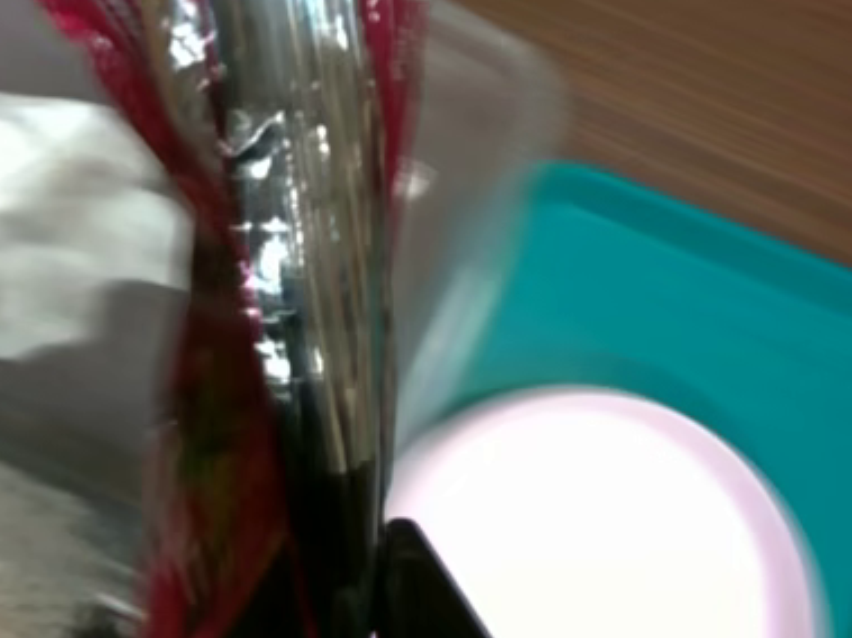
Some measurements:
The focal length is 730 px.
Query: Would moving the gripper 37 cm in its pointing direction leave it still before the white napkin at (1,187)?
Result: no
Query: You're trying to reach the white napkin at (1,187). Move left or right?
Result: The white napkin at (1,187)? left.
